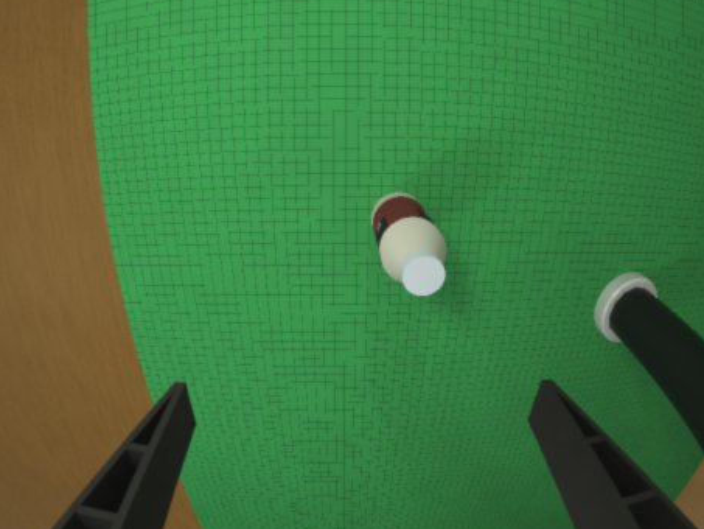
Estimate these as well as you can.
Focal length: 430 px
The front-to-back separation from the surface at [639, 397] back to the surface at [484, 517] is nine centimetres.
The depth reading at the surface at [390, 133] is thirty-eight centimetres.
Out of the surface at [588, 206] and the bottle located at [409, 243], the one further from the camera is the surface at [588, 206].
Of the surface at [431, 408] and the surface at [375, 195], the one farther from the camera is the surface at [431, 408].
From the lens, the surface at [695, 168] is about forty centimetres away.
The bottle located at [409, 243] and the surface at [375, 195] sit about eleven centimetres from each other.
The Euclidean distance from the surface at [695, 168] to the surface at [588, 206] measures seventeen centimetres.
